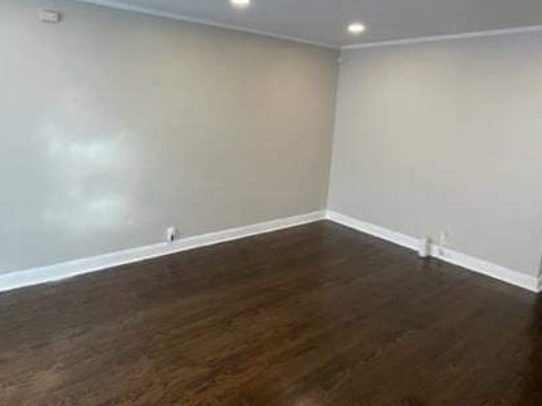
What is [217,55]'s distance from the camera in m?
4.04

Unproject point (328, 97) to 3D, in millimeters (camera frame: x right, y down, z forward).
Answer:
(782, -1493, 5362)

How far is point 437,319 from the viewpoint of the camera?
11.3 feet

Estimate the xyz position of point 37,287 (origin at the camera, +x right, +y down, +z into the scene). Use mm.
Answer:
(-2057, 729, 3307)

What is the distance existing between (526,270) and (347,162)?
233cm

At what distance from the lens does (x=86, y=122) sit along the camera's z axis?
329cm

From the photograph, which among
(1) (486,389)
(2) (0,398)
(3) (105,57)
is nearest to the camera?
(2) (0,398)

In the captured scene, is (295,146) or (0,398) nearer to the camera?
(0,398)

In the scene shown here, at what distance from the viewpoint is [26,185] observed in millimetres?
3106

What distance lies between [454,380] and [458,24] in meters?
3.06

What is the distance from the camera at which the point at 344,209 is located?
5727 mm

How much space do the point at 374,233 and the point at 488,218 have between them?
1402 millimetres

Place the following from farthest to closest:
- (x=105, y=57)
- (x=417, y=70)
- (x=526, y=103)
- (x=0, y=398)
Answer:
(x=417, y=70), (x=526, y=103), (x=105, y=57), (x=0, y=398)

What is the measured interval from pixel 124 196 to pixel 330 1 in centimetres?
259

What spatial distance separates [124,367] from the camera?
250 cm

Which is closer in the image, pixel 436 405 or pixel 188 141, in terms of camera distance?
pixel 436 405

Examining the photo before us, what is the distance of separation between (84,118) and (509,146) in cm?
413

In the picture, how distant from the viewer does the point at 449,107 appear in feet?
14.6

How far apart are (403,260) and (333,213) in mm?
1489

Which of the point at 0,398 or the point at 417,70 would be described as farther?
the point at 417,70

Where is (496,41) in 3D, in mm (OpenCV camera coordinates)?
(2262, -1655, 3969)

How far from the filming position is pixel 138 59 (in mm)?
3472

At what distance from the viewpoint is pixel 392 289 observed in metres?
3.90
